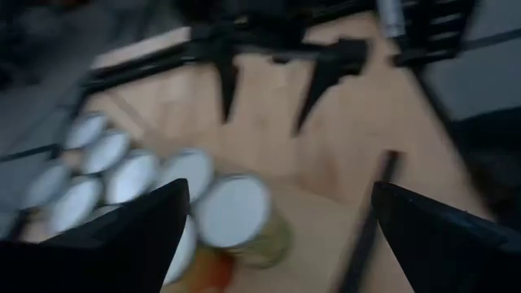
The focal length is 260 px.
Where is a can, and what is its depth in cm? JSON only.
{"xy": [242, 227], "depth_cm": 21.2}
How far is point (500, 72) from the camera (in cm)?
130.0
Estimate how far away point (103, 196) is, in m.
0.28
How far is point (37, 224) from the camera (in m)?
0.48
